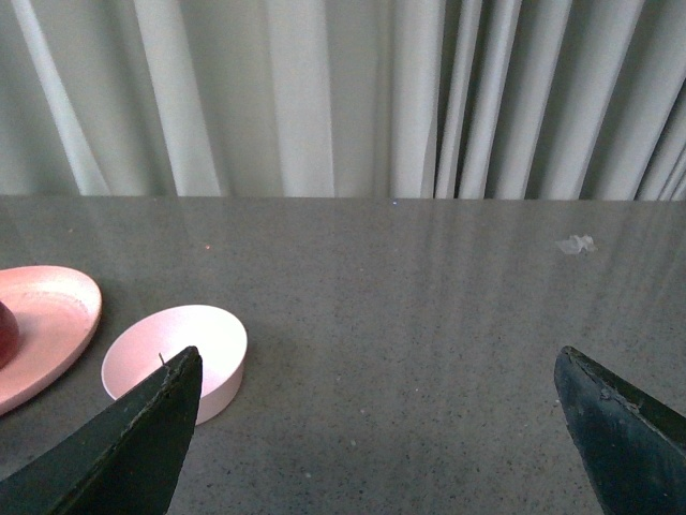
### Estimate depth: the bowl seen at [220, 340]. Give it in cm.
40.7

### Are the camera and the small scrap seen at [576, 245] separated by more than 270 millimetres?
Yes.

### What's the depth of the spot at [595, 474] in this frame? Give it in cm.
8.7

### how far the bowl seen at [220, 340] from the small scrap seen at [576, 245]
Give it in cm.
48.7

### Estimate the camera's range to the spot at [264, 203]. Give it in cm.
72.4

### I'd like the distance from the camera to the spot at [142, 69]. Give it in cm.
63.9

